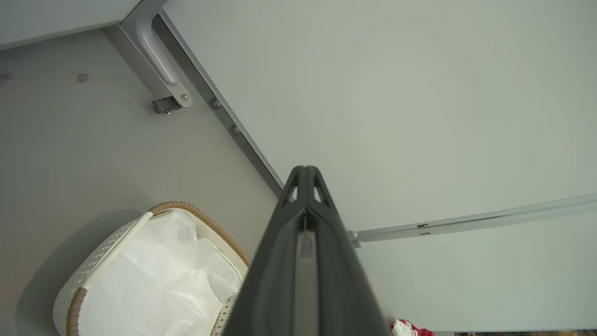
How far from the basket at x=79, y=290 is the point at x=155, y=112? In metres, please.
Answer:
They're about 0.417 metres apart.
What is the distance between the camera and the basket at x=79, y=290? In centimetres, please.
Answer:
Looks like 23.1 centimetres.
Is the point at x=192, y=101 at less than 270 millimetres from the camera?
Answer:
no
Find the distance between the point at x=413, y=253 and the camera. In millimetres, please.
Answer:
Roughly 919 millimetres.
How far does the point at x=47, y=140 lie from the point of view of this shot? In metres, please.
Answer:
It's about 0.353 metres away.
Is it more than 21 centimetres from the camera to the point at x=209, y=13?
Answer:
yes
